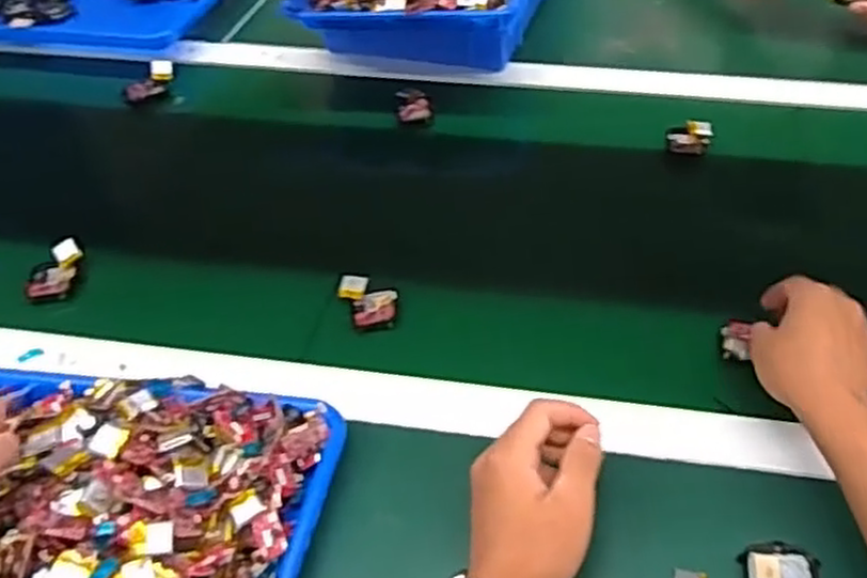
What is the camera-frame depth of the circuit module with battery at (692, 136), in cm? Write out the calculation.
Edges: (664, 137), (714, 137)
Real size across the line of sight ≈ 5.0 cm
Size in pixels = 714 - 664 = 50 px
Focal length ≈ 780 px
Depth = focal length * real size / size in pixels = 780 * 5.0 / 50 = 78.0 cm
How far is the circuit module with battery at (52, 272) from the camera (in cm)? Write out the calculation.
Edges: (78, 242), (30, 303)
Real size across the line of sight ≈ 6.7 cm
Size in pixels = sqrt((78 - 30)^2 + (303 - 242)^2) = 78 px
Depth = focal length * real size / size in pixels = 780 * 6.7 / 78 = 67.0 cm
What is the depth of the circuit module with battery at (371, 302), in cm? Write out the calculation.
Edges: (336, 295), (398, 295)
Real size across the line of sight ≈ 5.1 cm
Size in pixels = 398 - 336 = 62 px
Depth = focal length * real size / size in pixels = 780 * 5.1 / 62 = 64.2 cm
